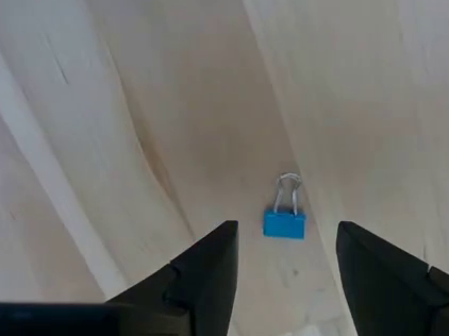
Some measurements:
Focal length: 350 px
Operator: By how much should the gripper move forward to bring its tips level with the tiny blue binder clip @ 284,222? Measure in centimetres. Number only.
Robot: 2.4
